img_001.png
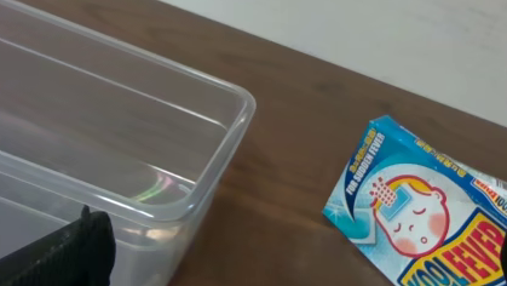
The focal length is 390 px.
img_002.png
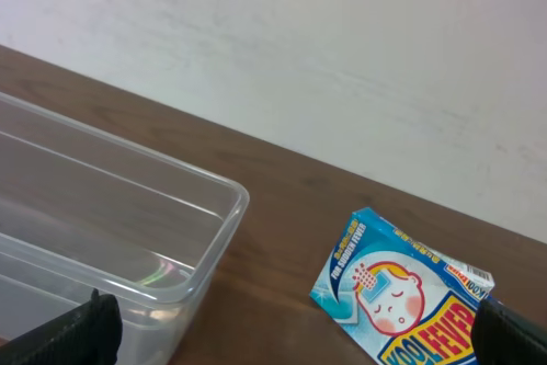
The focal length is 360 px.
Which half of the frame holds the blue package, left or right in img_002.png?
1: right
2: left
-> 1: right
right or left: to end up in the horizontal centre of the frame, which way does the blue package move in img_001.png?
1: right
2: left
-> 2: left
